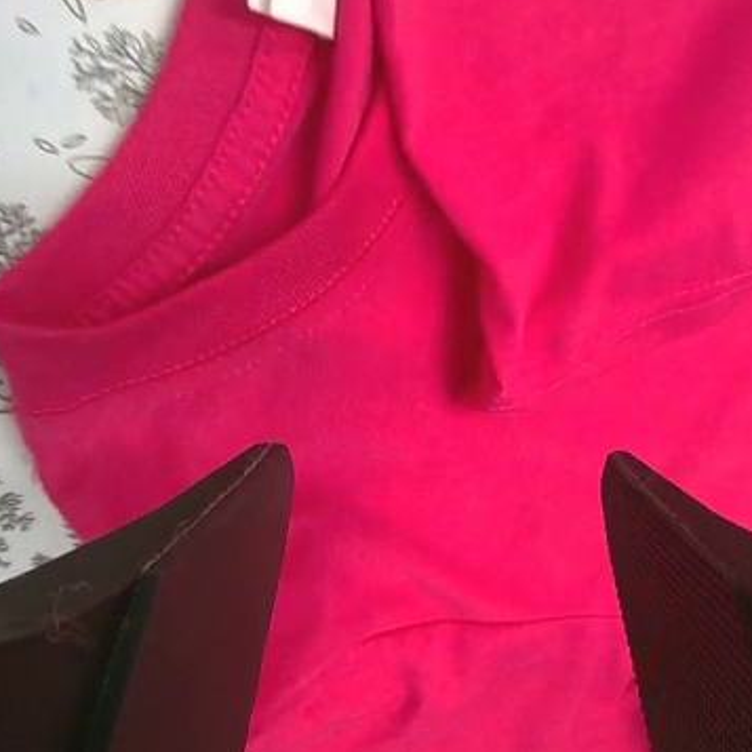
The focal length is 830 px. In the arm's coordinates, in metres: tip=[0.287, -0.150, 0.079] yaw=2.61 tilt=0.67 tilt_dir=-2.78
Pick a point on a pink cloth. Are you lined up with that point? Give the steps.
Pink cloth: pixel (447, 249)
Spot straight below the gripper: (335, 363)
Error right in the image ≈ 0.029 m
Error up in the image ≈ 0.024 m
Image right, in the arm's axes = (cos(yaw), sin(yaw)) = (cos(2.61), sin(2.61)) = (-0.862, 0.507)
Image up, in the arm's axes = (-sin(yaw), cos(yaw)) = (-0.507, -0.862)
Move = error right * image right + error up * image up = 0.029 * (-0.862, 0.507) + 0.024 * (-0.507, -0.862) = (-0.037, -0.006) m
Goal = tip + move = (0.287, -0.150) + (-0.037, -0.006) = (0.250, -0.156) m
Length of the move = sqrt((-0.037)^2 + (-0.006)^2) = 0.037 m
Lined up (within 0.02 m)? 0.037 >= 0.02, so no
